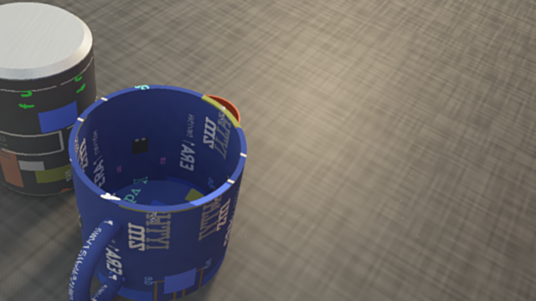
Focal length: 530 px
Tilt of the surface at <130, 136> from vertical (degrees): 0
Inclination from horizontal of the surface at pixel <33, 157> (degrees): 90
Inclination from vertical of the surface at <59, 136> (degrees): 0
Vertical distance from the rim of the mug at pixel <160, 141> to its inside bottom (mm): 87
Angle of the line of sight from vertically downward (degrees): 45
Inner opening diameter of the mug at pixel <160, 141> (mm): 89
